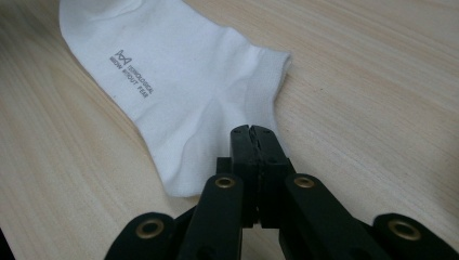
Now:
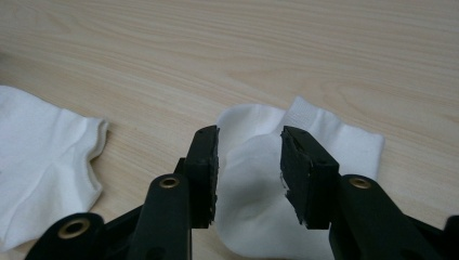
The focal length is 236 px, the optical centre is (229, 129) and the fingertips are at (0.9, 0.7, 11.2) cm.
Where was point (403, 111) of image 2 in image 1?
out of view
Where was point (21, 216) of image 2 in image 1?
[193, 158]
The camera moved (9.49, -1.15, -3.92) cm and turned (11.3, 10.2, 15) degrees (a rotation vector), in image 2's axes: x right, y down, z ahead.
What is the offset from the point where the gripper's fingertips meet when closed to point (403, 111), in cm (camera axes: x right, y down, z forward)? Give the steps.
Match in image 1: out of view, so can't triangulate
Estimated depth ≈ 16.3 cm
Right of the camera ≈ 12.2 cm
Down from the camera ≈ -1.3 cm
Offset = (right, down, depth) - fingertips = (12.2, -1.3, 16.3) - (0.9, 0.7, 11.2) = (11.3, -2.0, 5.1) cm
Would closing now pinch that exact spot? no
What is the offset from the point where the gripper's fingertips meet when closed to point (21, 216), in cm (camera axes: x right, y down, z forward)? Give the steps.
Match in image 1: (193, 158)
Lens distortion: small
Without the rotation = (193, 158) rotated by (-11.3, -10.2, -15) degrees = (162, 224)
Shift in x = 162 - 21 = 141 px
Pixels from centre = 162 - 229 = -67 px
Depth = (focal length * move right - pixels from centre * move ahead) / shift = (236 * 9.49 - (-67) * (-3.92)) / 141 = (2239.64 - 262.64) / 141 = 1977 / 141 = 14.0 cm
Right of the camera = (x - centre x) * depth / focal length = (21 - 229) * 14.0 / 236 = -12.3 cm
Down from the camera = (y - centre y) * depth / focal length = (216 - 129) * 14.0 / 236 = 5.2 cm
Offset = (right, down, depth) - fingertips = (-12.3, 5.2, 14.0) - (0.9, 0.7, 11.2) = (-13.2, 4.5, 2.8) cm
Would closing now pinch that exact spot? no
